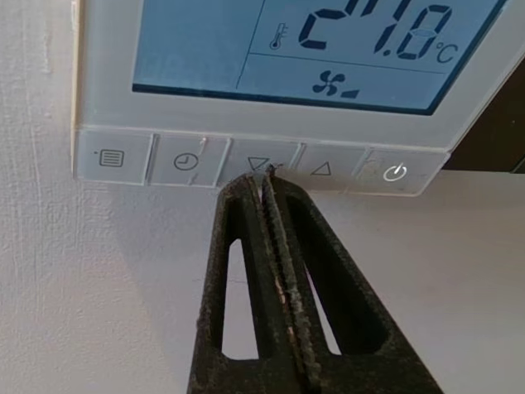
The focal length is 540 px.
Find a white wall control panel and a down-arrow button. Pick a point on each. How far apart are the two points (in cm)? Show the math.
White wall control panel: at (113, 33), depth ≈ 8.8 cm
Down-arrow button: at (252, 163), depth ≈ 11.4 cm
Gap in the image plane ≈ 3.2 cm
Depth gap = 11.4 − 8.8 = 2.6 cm
Distance = √(gap in the image plane² + depth gap²) = √(3.2² + 2.6²) = 4.1 cm
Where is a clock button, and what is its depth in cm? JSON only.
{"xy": [185, 161], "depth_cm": 11.1}
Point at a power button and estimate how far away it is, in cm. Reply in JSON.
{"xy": [395, 173], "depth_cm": 12.1}
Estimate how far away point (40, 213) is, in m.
0.14
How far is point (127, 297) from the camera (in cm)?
17.0
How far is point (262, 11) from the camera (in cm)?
8.9
